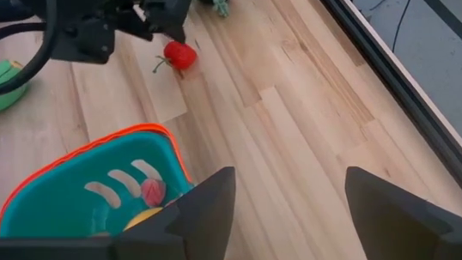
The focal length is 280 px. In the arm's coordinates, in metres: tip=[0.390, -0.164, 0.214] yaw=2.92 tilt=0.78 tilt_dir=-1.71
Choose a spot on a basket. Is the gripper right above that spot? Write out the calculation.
Basket: at (51, 208)
Spot straight below the gripper: (293, 225)
Gap right in the picture ≈ -0.238 m
Gap up in the picture ≈ 0.010 m
Picture right, in the arm's axes = (cos(yaw), sin(yaw)) = (cos(2.92), sin(2.92)) = (-0.976, 0.220)
Picture up, in the arm's axes = (-sin(yaw), cos(yaw)) = (-0.220, -0.976)
Move = gap right × picture right + gap up × picture up = -0.238 × (-0.976, 0.220) + 0.010 × (-0.220, -0.976) = (0.230, -0.062) m
Goal = tip + move = (0.390, -0.164) + (0.230, -0.062) = (0.620, -0.226) m
Length of the move = √(0.230² + (-0.062)²) = 0.238 m
Lined up (within 0.02 m)? 0.238 ≥ 0.02, so no
